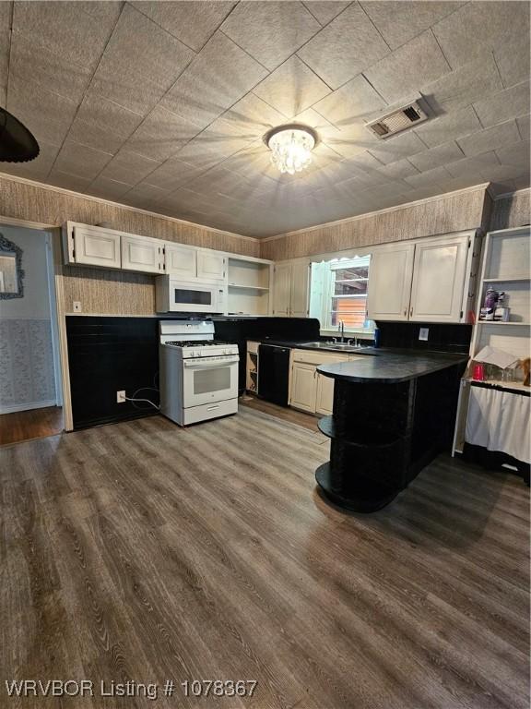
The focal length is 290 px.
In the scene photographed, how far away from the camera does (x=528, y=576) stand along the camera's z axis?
1.52 metres

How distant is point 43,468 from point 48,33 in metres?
2.78

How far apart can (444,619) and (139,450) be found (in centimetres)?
253

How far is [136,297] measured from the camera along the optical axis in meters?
3.57

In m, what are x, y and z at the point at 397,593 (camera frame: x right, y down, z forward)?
(0.64, 1.15, 1.41)

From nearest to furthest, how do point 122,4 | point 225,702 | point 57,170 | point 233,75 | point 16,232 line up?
point 225,702, point 122,4, point 233,75, point 57,170, point 16,232

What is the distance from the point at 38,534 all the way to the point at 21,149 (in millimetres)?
1992

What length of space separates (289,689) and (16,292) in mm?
4684

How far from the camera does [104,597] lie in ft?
4.46

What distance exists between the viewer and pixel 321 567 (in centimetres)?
155

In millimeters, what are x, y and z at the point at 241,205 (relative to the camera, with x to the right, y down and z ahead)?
(-274, -1668, 3281)

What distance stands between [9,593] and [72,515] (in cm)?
54

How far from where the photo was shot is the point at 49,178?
2721 millimetres

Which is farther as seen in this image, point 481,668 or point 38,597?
point 38,597

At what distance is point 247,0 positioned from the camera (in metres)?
1.15

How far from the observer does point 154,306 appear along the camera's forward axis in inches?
147

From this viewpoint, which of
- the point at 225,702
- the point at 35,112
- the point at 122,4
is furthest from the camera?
the point at 35,112

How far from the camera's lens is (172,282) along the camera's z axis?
3.47 m

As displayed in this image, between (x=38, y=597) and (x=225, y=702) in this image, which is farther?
(x=38, y=597)

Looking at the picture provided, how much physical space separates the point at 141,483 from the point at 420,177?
3.44m

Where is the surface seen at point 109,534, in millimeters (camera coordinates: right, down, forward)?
(-930, 1072, 1743)

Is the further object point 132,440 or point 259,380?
point 259,380

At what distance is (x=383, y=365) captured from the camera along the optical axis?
221cm
